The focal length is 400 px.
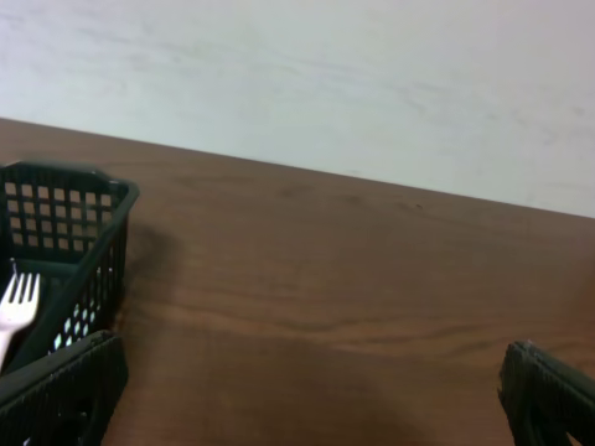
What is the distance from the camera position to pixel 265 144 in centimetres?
59.8

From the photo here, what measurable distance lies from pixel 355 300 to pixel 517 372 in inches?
11.64

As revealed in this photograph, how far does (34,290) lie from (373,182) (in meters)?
0.456

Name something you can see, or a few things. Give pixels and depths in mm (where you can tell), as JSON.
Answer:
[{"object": "black basket", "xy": [103, 268]}, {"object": "white fork", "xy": [3, 325], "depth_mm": 279}]

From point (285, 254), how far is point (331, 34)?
29.9 centimetres

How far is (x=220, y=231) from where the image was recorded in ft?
1.448

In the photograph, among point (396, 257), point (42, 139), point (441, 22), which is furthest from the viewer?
point (42, 139)

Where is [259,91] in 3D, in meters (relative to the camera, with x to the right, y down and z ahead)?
(-0.052, -0.183, 0.557)

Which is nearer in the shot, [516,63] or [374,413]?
[374,413]

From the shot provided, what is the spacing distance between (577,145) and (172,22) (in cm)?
60.1

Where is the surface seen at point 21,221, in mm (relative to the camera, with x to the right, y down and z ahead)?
(-222, -2, 329)

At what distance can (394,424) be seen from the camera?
0.275 metres

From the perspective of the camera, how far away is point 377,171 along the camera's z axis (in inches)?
24.29

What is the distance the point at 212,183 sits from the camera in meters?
0.527

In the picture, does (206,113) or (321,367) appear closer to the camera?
(321,367)

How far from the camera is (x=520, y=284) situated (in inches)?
17.59

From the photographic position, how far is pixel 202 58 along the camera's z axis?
53.7cm

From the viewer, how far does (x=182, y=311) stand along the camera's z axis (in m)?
0.333
